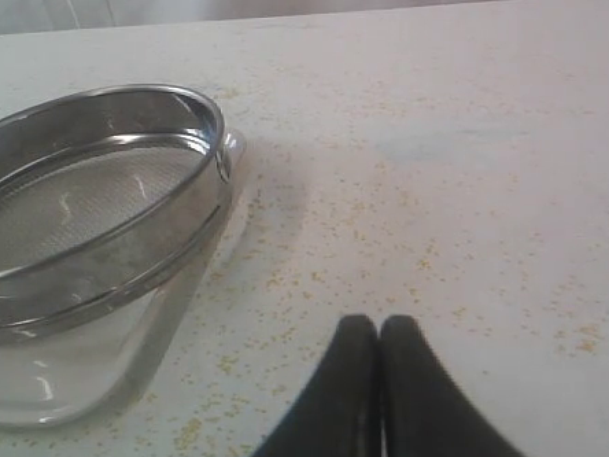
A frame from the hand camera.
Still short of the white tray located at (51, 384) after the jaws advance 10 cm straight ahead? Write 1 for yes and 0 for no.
1
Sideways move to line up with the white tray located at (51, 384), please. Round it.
Left 15 cm.
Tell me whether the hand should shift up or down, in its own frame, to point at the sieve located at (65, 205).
Down.
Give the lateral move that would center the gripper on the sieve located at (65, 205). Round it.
Left 20 cm.
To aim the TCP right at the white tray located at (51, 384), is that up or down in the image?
Down.
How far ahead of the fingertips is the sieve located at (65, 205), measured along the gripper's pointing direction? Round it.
34 cm.
